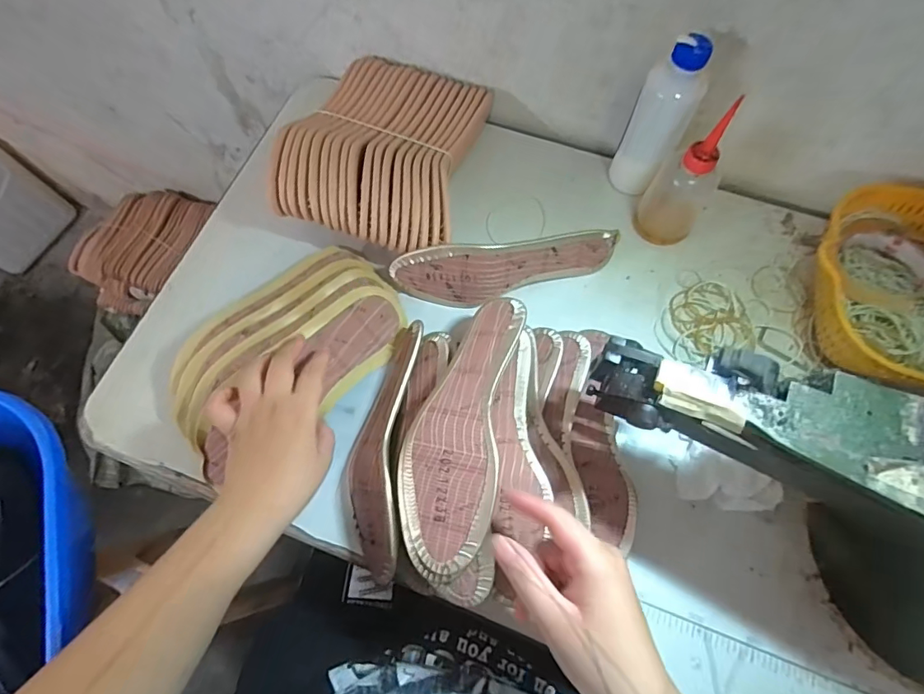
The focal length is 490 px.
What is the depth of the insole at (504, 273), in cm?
50.9
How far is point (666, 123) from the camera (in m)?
0.485
